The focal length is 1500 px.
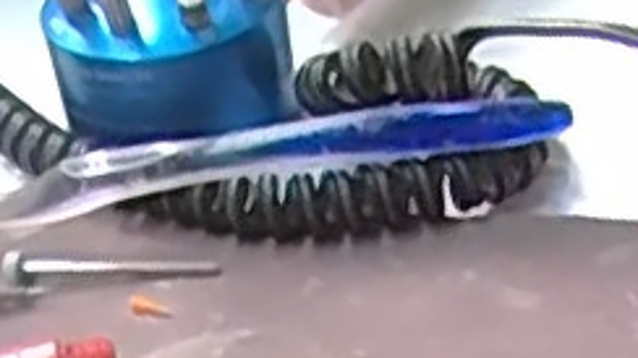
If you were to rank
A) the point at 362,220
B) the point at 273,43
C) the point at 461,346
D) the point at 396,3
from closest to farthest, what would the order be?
the point at 461,346, the point at 362,220, the point at 273,43, the point at 396,3

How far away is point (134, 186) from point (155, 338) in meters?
0.039

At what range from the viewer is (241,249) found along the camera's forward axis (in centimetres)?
33.3

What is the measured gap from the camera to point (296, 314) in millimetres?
312

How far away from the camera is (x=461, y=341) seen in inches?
11.82

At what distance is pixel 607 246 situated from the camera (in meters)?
0.316

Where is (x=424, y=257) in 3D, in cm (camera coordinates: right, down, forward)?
(2.3, 1.7, 32.3)

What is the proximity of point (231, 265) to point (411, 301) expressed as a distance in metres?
0.043

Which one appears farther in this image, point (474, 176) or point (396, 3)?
point (396, 3)

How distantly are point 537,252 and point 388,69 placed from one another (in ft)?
0.167

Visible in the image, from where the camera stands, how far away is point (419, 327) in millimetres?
304

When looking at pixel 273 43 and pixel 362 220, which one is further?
pixel 273 43

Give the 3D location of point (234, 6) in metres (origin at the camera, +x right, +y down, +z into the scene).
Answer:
(-0.020, -0.040, 0.352)

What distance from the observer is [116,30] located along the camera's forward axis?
349mm

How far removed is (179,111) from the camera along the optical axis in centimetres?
35.6

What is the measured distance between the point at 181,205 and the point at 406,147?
53 millimetres

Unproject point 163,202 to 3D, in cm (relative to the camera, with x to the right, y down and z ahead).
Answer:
(-3.5, 0.5, 34.0)

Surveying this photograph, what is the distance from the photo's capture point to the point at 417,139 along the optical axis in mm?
325

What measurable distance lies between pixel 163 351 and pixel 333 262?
0.144 ft

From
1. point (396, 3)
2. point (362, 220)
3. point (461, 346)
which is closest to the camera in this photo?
point (461, 346)

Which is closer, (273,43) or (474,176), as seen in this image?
(474,176)

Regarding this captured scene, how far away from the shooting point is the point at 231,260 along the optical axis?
33.1cm
